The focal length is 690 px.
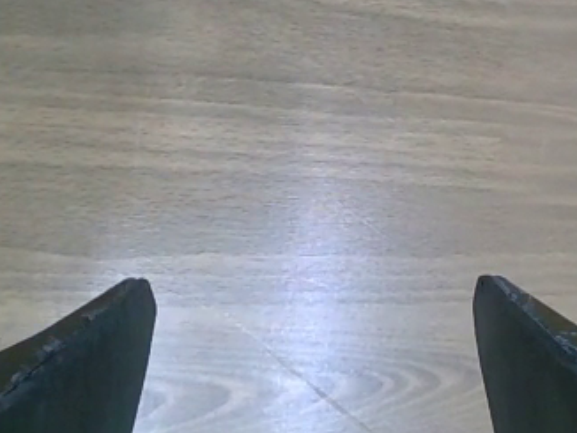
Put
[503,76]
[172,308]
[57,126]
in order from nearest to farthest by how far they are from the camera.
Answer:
[57,126] → [172,308] → [503,76]

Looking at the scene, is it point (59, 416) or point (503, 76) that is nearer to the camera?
point (59, 416)

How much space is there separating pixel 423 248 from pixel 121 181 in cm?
12.7

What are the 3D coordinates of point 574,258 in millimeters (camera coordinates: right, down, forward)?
(133, 19, 316)

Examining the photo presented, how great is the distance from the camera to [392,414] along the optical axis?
0.300 meters

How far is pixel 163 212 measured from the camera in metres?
0.255

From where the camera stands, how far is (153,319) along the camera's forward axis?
0.509 ft

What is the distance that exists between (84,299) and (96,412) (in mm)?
144

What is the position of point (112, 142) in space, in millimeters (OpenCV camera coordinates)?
(-62, -26, 245)

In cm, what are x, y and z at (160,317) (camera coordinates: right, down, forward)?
(-4.8, 3.7, 26.1)

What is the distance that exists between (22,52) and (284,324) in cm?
13.8

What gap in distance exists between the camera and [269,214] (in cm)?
26.7

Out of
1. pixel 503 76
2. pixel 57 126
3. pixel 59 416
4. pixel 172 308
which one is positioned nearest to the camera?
pixel 59 416

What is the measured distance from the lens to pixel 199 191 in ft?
0.845

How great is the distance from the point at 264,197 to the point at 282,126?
2.8 centimetres

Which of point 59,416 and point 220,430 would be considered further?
point 220,430

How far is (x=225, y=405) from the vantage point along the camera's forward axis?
0.904ft

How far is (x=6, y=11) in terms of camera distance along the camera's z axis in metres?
0.227

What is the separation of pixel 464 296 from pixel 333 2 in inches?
5.39

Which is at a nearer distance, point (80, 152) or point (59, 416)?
point (59, 416)

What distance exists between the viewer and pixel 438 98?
28.0cm

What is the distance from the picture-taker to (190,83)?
0.249 m

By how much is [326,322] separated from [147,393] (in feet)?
0.246
